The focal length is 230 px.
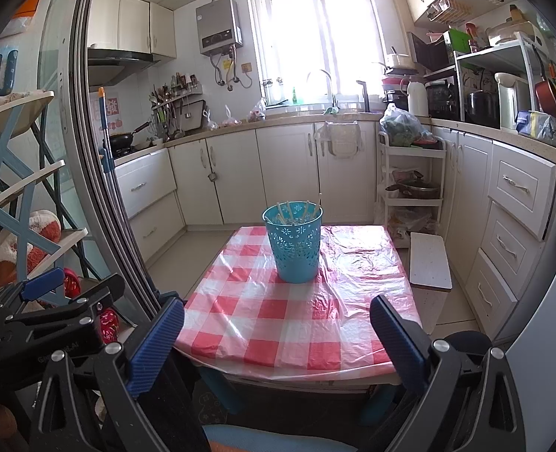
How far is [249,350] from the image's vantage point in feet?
1.177

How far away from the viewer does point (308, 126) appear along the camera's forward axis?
127.5 cm

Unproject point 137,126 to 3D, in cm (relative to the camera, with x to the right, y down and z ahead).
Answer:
(-136.4, -98.3, 177.3)

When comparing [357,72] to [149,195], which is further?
[357,72]

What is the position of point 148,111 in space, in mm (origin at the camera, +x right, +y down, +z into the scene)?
(-1254, -1133, 1775)

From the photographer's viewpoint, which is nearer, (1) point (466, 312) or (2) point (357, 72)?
(1) point (466, 312)

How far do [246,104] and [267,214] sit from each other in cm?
160.8

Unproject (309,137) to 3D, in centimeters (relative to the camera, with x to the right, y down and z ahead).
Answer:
(19.3, -53.8, 130.5)

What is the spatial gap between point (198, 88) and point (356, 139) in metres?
1.504

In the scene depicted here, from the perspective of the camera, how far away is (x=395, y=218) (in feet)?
4.006

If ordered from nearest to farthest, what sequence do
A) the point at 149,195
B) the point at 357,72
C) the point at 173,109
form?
the point at 149,195, the point at 357,72, the point at 173,109

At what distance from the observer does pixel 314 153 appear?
52.92 inches

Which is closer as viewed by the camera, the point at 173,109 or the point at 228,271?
the point at 228,271

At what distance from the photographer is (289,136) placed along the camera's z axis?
1.330 m

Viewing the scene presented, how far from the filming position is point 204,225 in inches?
70.18

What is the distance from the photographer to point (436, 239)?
2.794 feet

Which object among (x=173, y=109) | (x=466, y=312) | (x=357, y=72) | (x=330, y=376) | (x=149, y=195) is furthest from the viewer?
(x=173, y=109)

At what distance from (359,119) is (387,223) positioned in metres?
0.628

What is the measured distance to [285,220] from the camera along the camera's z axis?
55.4 centimetres

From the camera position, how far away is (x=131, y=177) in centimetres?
118.0

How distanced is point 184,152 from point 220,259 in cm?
119.8

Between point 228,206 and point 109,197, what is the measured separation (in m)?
1.168

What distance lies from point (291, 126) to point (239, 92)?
80.7cm
